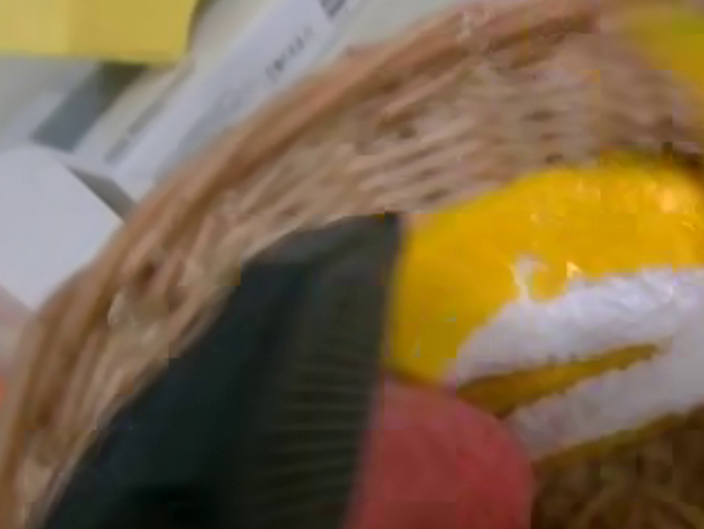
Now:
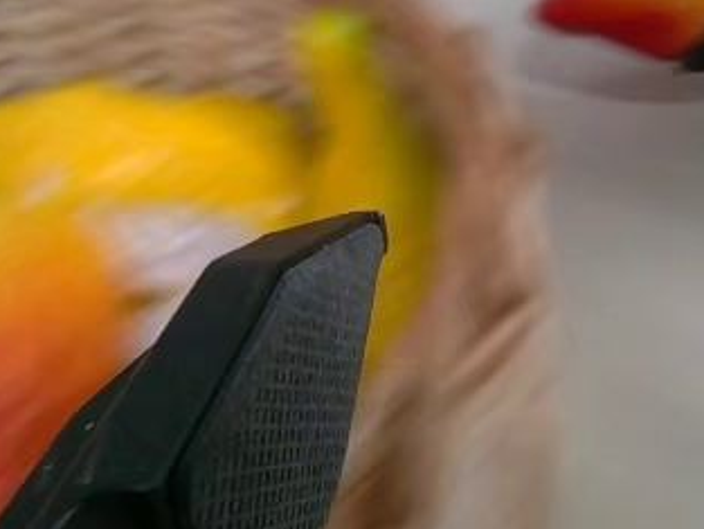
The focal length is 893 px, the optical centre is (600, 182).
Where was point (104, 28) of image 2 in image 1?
[515, 125]
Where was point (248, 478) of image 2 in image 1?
on the gripper
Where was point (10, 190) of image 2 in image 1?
[474, 309]
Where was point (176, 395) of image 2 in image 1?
on the gripper
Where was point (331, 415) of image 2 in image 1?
on the gripper
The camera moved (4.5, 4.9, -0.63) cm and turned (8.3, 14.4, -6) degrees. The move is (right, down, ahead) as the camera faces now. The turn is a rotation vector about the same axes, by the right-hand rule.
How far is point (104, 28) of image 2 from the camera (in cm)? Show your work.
Same point in image 1: (515, 125)
Lens distortion: too large to triangulate
Depth by eye: about 21.1 cm
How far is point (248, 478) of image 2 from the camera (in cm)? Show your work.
Same point in image 1: it moves with the camera, so can't triangulate
Depth by eye: about 6.7 cm
